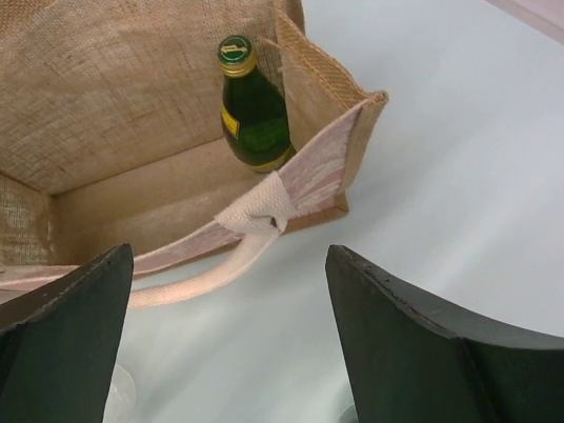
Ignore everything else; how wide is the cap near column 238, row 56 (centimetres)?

2.7 cm.

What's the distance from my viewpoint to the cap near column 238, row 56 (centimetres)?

29.5 cm.

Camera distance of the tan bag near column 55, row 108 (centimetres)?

38.2 cm.

